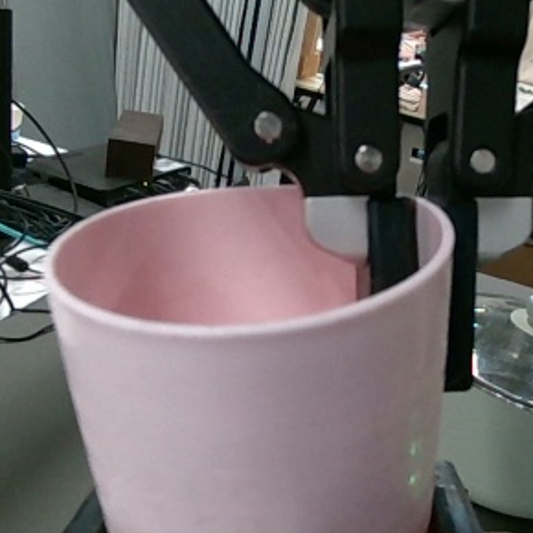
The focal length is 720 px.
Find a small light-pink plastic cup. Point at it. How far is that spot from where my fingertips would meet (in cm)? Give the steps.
Where the fingertips would meet: pixel (284, 526), depth ≈ 16.4 cm
Small light-pink plastic cup: pixel (256, 405), depth ≈ 9.2 cm
Forward = object depth - fingertip depth = 9.2 - 16.4 = -7.2 cm
Right of the fingertips ≈ 0.1 cm
Down from the fingertips ≈ -4.3 cm
Straight-line distance = sqrt(forward^2 + right^2 + down^2) = sqrt((-7.2)^2 + 0.1^2 + (-4.3)^2) = 8.4 cm
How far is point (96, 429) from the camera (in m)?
0.10
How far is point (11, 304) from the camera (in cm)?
86.9
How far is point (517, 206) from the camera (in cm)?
14.3
